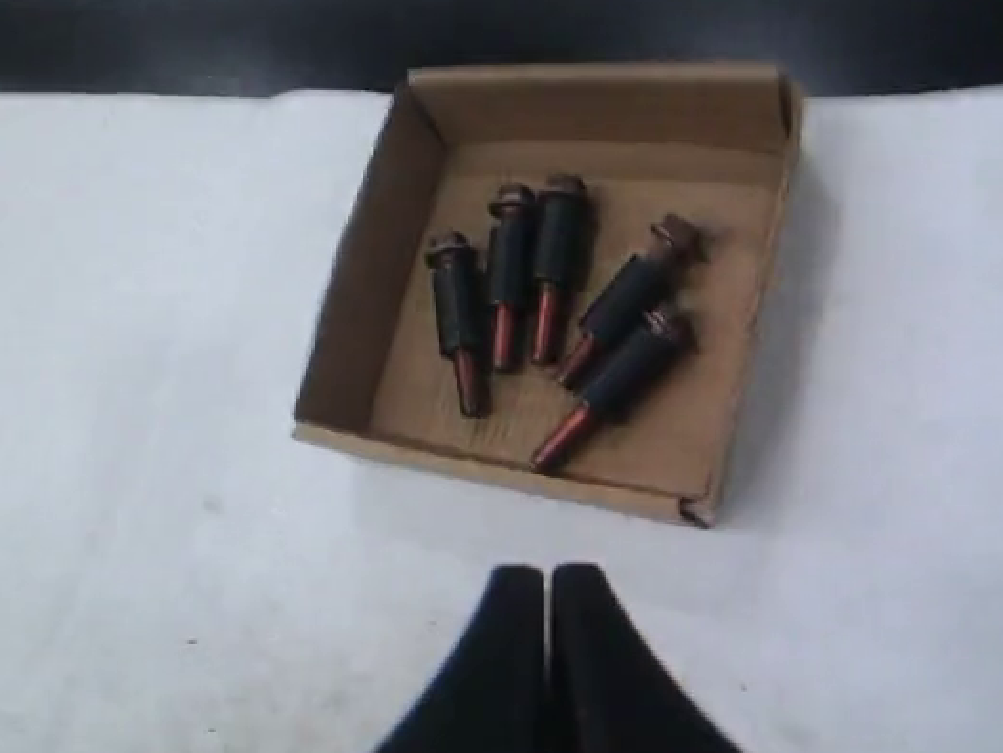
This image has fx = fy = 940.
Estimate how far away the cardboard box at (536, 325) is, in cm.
34.0
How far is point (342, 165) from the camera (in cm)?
42.5
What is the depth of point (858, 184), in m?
0.33
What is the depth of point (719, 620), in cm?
30.5
